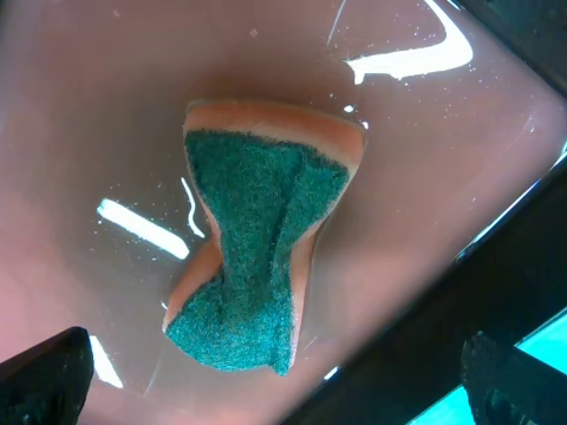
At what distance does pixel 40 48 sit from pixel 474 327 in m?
0.168

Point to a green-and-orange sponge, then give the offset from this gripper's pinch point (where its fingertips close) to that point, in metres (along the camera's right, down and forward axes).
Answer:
(255, 237), offset (-0.006, -0.027, 0.017)

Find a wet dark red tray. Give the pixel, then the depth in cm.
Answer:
(54, 177), 13.3 cm

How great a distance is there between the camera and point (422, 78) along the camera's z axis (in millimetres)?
118

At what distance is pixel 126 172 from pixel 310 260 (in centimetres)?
7.2

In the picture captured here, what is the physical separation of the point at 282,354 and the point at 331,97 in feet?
0.297

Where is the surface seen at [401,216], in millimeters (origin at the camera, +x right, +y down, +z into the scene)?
(43, 2, 142)

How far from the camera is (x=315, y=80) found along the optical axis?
118 millimetres

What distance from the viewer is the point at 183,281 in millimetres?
148

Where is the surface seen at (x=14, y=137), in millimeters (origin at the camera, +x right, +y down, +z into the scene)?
(-89, -25, 125)

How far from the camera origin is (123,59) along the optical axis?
11.5cm

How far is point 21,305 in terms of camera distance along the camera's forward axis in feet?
0.527

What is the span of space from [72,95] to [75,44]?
1.5 cm

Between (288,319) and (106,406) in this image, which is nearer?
(288,319)

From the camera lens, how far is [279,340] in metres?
0.133

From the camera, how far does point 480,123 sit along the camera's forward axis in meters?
0.125

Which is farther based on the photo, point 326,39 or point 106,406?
point 106,406

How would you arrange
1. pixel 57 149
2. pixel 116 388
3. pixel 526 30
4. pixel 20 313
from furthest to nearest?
pixel 116 388 > pixel 20 313 > pixel 57 149 > pixel 526 30

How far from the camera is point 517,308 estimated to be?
0.126m
